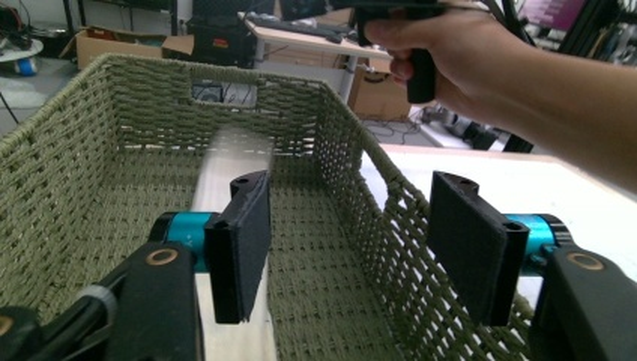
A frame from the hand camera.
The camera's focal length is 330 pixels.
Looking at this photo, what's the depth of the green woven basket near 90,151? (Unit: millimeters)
304 mm
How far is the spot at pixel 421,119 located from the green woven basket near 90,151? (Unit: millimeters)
2836 mm
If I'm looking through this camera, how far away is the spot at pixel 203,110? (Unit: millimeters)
415 mm
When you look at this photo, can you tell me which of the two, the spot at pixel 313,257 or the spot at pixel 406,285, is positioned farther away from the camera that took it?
the spot at pixel 313,257
